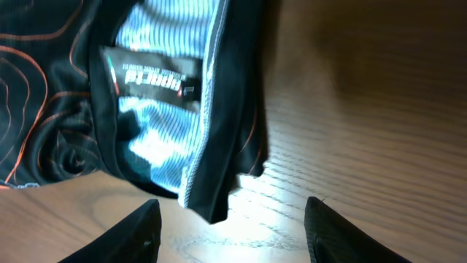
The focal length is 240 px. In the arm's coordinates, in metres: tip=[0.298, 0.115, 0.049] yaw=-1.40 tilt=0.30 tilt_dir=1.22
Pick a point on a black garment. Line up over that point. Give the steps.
Black garment: at (59, 142)
Spot straight below the gripper: (255, 162)
Gap right in the picture ≈ -0.147 m
Gap up in the picture ≈ 0.002 m
Picture right, in the arm's axes = (cos(yaw), sin(yaw)) = (cos(-1.40), sin(-1.40)) = (0.170, -0.985)
Picture up, in the arm's axes = (-sin(yaw), cos(yaw)) = (0.985, 0.170)
Move = gap right * picture right + gap up * picture up = -0.147 * (0.170, -0.985) + 0.002 * (0.985, 0.170) = (-0.023, 0.145) m
New position = tip + move = (0.298, 0.115) + (-0.023, 0.145) = (0.275, 0.260) m
Distance to move = sqrt((-0.023)^2 + 0.145^2) = 0.147 m
Lined up already (within 0.02 m)? 0.147 >= 0.02, so no
